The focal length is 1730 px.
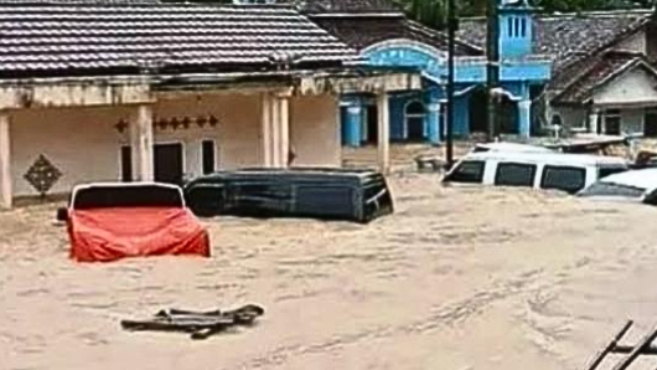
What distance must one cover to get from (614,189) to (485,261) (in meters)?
7.05

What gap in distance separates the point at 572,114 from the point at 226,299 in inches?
1240

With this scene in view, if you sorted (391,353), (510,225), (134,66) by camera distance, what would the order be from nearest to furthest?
(391,353) → (510,225) → (134,66)

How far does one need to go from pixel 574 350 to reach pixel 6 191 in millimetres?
15857

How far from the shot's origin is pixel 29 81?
31.2 m

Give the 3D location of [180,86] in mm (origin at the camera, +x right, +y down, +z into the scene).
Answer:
(-2837, -1887, 33113)

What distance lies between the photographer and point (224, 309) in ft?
65.1

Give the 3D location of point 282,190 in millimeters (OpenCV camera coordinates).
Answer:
(-778, 93, 28981)

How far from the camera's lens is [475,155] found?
1396 inches

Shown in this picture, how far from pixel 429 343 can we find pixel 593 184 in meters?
14.6

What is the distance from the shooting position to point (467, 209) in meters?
30.7

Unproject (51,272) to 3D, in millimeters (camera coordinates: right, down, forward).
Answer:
(-3706, 1169, 23136)

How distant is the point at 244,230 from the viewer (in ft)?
90.6

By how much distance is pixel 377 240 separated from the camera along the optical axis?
26.5 meters

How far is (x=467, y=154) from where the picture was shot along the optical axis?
37806mm

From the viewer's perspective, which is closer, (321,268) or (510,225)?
(321,268)

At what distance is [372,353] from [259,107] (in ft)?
62.1

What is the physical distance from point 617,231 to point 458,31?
2523 centimetres

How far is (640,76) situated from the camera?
166ft

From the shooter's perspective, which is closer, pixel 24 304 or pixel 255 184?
pixel 24 304

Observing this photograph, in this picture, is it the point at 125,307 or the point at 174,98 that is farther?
the point at 174,98

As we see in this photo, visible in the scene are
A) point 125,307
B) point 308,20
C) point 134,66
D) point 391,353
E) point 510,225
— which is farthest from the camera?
point 308,20

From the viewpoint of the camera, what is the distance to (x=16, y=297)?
21.2 metres
